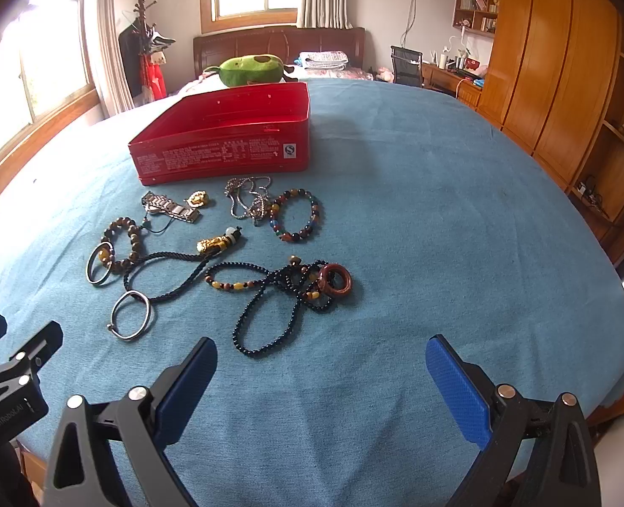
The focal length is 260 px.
Need depth of the surface at (379,282) from the camera.
1) 8 inches
2) 4 inches
3) 6 inches
1

Need depth of the surface at (250,46) from the camera.
1) 120 inches
2) 35 inches
3) 52 inches
4) 79 inches
4

Need depth of the surface at (270,152) from the camera.
1) 6 inches
2) 4 inches
3) 12 inches
4) 8 inches
3

Need depth of the surface at (253,80) from the camera.
1) 3 inches
2) 23 inches
3) 11 inches
4) 5 inches
2

Need depth of the surface at (128,102) from the camera.
1) 98 inches
2) 58 inches
3) 35 inches
4) 20 inches
2

Need depth of the surface at (330,249) from the camera.
1) 14 inches
2) 20 inches
3) 6 inches
4) 9 inches
4

Camera-to-surface at (101,250) range?
1) 9 inches
2) 5 inches
3) 3 inches
4) 2 inches
1

